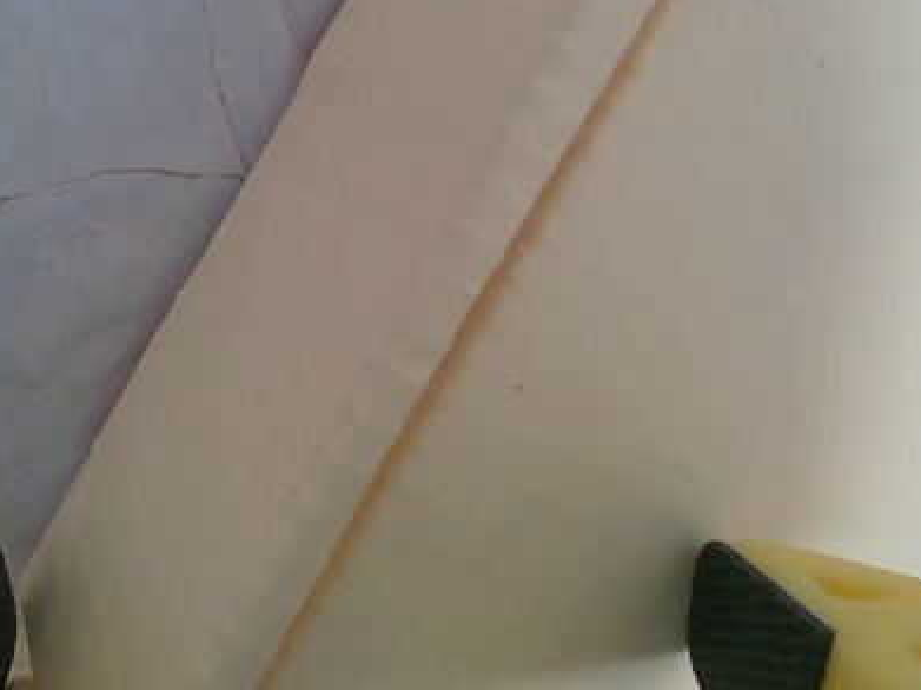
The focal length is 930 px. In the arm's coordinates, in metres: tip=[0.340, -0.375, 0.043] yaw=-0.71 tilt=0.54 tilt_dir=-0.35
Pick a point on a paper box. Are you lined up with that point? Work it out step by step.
Paper box: pixel (754, 264)
Where the gripper would land: (347, 590)
Gap right in the image ≈ 0.032 m
Gap up in the image ≈ 0.034 m
Image right, in the arm's axes = (cos(yaw), sin(yaw)) = (cos(-0.71), sin(-0.71)) = (0.758, -0.652)
Image up, in the arm's axes = (-sin(yaw), cos(yaw)) = (0.652, 0.758)
Move = gap right × image right + gap up × image up = 0.032 × (0.758, -0.652) + 0.034 × (0.652, 0.758) = (0.046, 0.005) m
Goal = tip + move = (0.340, -0.375) + (0.046, 0.005) = (0.386, -0.370) m
Distance to move = √(0.046² + 0.005²) = 0.046 m
Lined up (within 0.02 m)? 0.046 ≥ 0.02, so no
